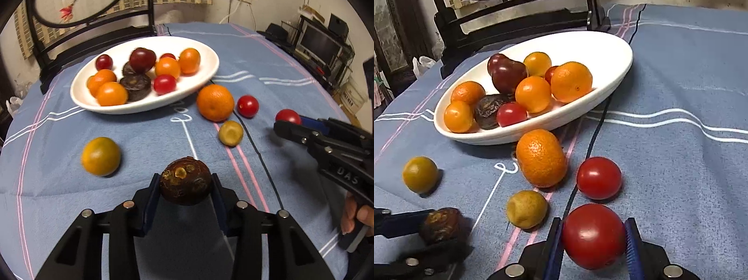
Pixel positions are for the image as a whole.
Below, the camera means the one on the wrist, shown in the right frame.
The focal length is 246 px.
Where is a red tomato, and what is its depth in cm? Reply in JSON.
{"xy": [593, 236], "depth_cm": 10.3}
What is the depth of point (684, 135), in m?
0.19
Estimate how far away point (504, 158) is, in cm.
22.1
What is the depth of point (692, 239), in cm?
13.8
